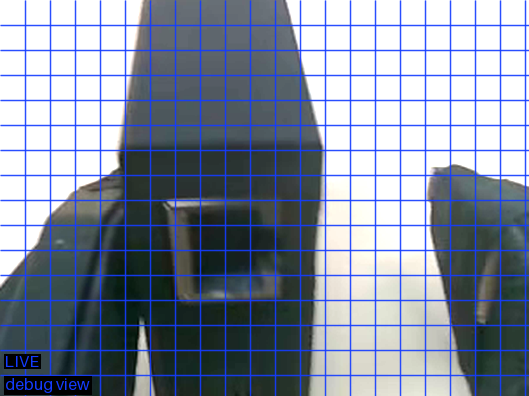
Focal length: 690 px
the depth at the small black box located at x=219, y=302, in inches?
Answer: 3.0
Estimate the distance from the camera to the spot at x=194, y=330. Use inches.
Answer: 3.1
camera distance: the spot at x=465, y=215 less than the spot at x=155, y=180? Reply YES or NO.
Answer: NO
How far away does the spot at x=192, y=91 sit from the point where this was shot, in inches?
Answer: 2.9
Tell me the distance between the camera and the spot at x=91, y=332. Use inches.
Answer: 2.7
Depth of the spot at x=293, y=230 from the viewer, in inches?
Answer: 2.9
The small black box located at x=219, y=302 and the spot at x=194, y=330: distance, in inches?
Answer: 0.2
